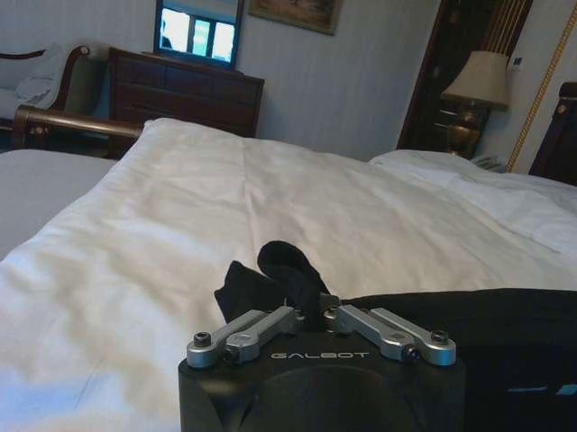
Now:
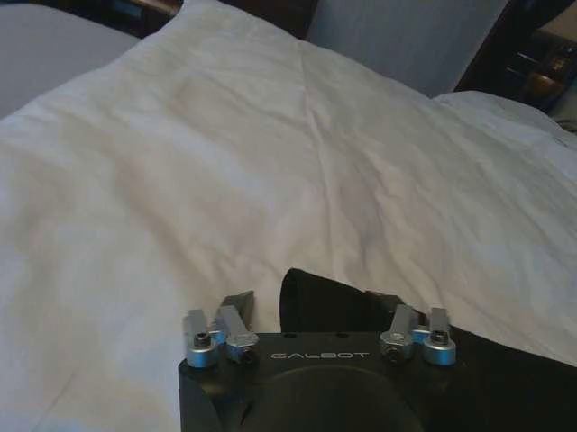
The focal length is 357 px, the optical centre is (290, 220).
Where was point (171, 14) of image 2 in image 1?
[135, 136]
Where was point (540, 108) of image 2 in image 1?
[463, 152]
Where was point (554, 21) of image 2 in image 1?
[453, 85]
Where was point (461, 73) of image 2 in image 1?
[398, 133]
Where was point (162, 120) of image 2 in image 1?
[137, 221]
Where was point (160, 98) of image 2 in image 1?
[134, 207]
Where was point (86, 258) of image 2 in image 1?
[101, 305]
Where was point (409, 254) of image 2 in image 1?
[322, 279]
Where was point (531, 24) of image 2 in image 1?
[442, 87]
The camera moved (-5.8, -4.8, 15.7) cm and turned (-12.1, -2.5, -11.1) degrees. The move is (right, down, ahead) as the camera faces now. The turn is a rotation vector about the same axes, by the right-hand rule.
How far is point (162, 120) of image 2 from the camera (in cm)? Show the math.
Same point in image 1: (137, 221)
Lens distortion: small
Corrected for the turn = (137, 221) rotated by (12.1, 2.5, 11.1) degrees = (161, 117)
Parallax in y = 117 - 120 = -3 px, too small to triangulate
Estimated depth ≈ 35.8 cm
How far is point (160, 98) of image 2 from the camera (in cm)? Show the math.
Same point in image 1: (134, 207)
Lens distortion: small
Corrected for the turn = (134, 207) rotated by (12.1, 2.5, 11.1) degrees = (159, 102)
Parallax in y = 102 - 98 = 4 px, too small to triangulate
Estimated depth ≈ 40.2 cm
